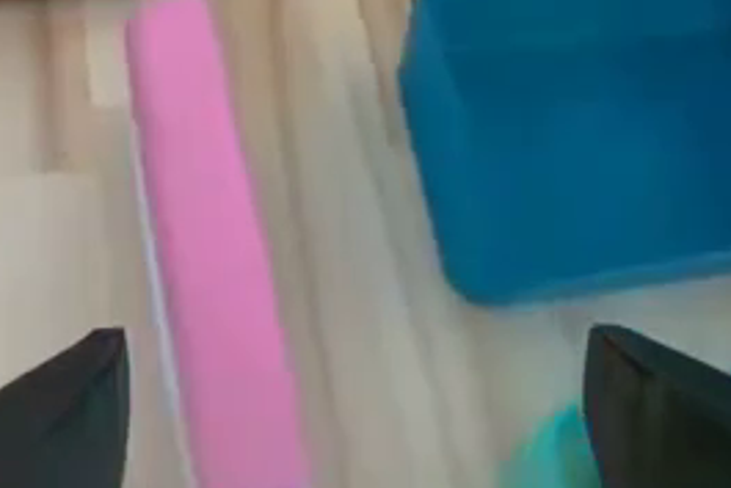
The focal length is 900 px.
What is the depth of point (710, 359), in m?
0.34
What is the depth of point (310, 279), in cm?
33.1
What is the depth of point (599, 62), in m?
0.38
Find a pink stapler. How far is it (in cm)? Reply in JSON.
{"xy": [216, 359], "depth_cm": 25.7}
